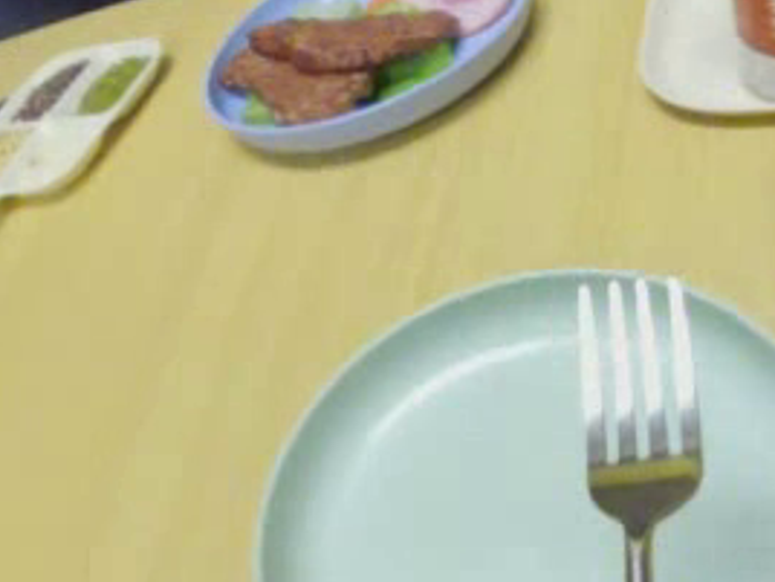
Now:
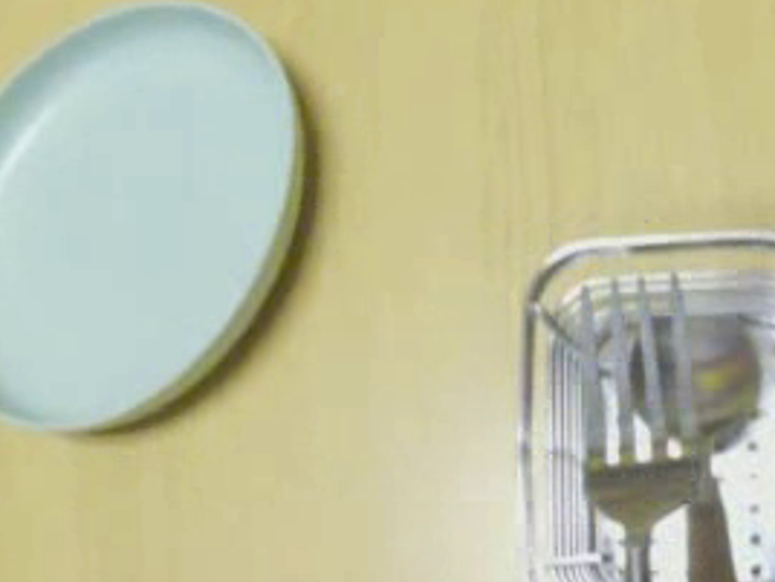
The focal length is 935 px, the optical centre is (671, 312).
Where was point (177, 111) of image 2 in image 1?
[644, 412]
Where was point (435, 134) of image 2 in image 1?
out of view
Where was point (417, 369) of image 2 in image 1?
out of view
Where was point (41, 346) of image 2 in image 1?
out of view
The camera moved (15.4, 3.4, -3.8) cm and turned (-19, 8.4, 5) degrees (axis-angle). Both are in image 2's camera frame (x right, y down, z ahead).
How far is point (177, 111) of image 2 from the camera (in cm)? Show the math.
Match in image 1: (644, 412)
Lens distortion: too large to triangulate
Depth ≈ 36.5 cm
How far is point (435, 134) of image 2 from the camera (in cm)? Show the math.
Match in image 1: out of view, so can't triangulate
Depth ≈ 35.5 cm
